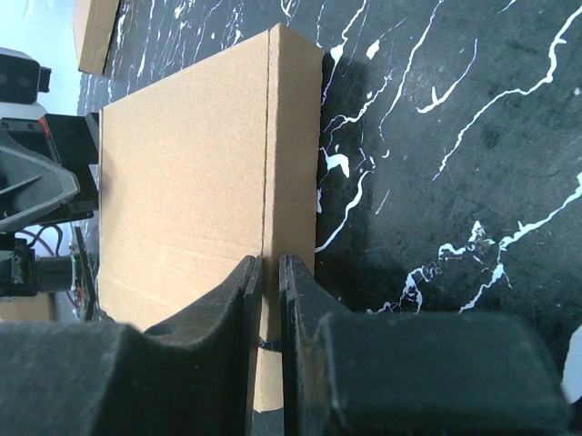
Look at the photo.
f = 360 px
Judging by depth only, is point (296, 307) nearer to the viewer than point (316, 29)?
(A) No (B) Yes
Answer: (B) Yes
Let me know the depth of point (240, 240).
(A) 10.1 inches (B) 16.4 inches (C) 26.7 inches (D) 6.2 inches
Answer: (D) 6.2 inches
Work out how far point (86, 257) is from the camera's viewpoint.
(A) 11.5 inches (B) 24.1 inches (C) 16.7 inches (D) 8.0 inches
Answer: (B) 24.1 inches
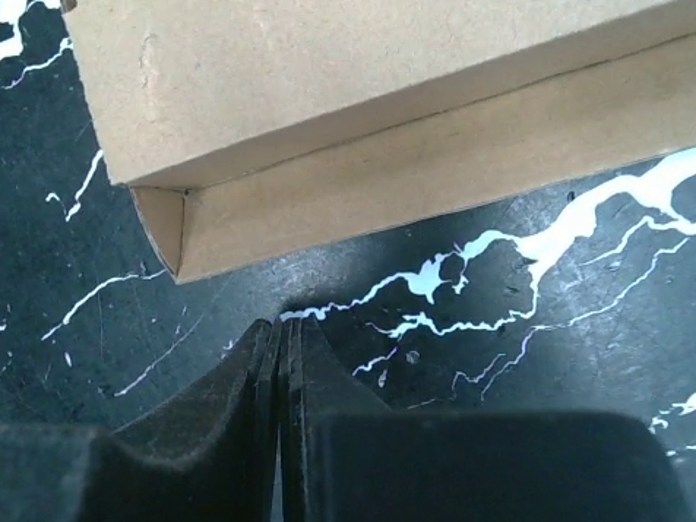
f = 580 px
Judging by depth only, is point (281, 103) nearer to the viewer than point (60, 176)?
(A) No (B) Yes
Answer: (B) Yes
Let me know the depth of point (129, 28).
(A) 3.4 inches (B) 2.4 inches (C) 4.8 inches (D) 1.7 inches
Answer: (C) 4.8 inches
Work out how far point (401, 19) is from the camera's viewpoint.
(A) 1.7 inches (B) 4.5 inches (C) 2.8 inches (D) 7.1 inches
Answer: (B) 4.5 inches
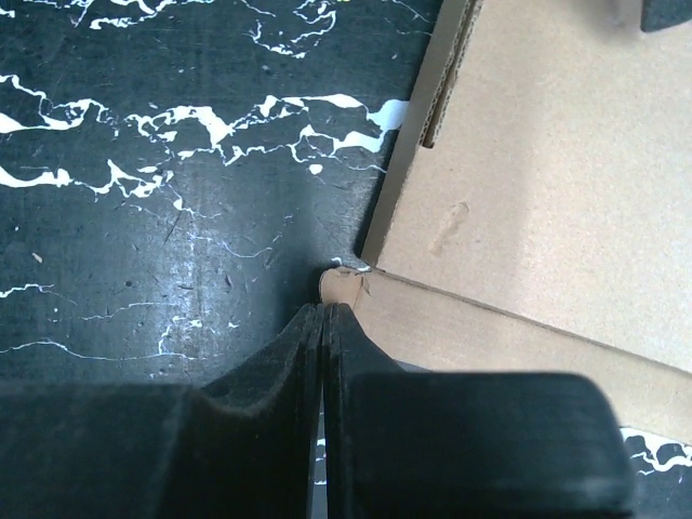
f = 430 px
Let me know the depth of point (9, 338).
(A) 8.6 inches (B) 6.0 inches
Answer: (B) 6.0 inches
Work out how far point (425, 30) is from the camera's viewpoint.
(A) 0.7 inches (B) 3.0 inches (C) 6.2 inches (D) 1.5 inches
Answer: (C) 6.2 inches
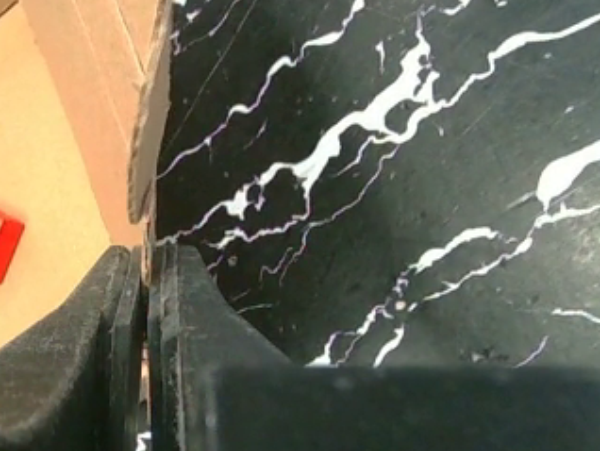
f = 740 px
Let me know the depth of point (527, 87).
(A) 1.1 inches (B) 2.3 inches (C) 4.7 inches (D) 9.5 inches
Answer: (D) 9.5 inches
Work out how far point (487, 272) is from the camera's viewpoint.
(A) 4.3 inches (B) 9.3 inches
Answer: (B) 9.3 inches
